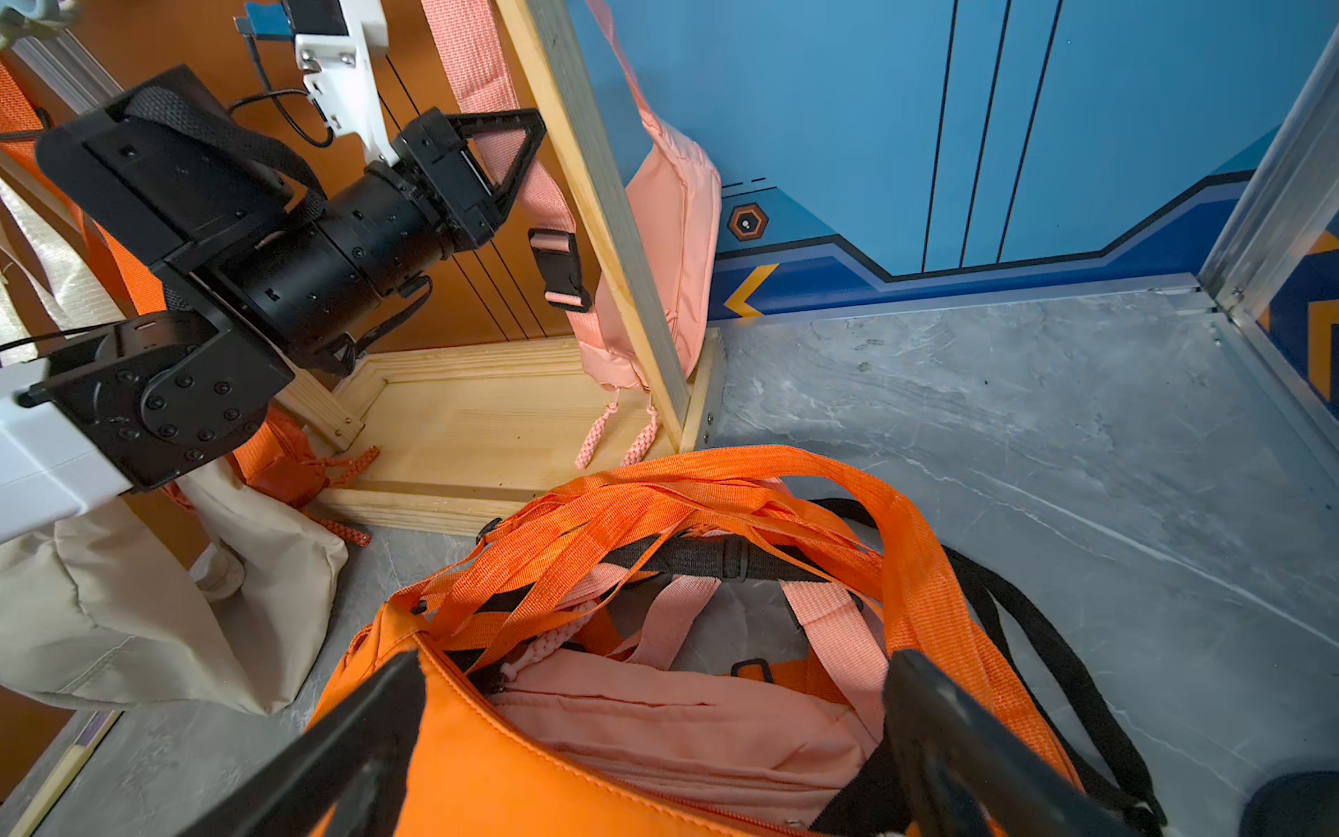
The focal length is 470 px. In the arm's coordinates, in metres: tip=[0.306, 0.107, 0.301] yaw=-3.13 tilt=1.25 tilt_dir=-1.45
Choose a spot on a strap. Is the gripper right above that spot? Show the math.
Strap: pixel (160, 106)
Spot straight below the gripper: (771, 803)
Gap right in the picture ≈ -0.182 m
Gap up in the picture ≈ 0.184 m
Picture right, in the arm's axes = (cos(yaw), sin(yaw)) = (cos(-3.13), sin(-3.13)) = (-1.000, -0.012)
Picture up, in the arm's axes = (-sin(yaw), cos(yaw)) = (0.012, -1.000)
Move = gap right · picture right + gap up · picture up = -0.182 · (-1.000, -0.012) + 0.184 · (0.012, -1.000) = (0.184, -0.182) m
Target = tip + move = (0.306, 0.107) + (0.184, -0.182) = (0.490, -0.075) m
Length of the move = √(0.184² + (-0.182)²) = 0.259 m
Lined up (within 0.02 m)? 0.259 ≥ 0.02, so no
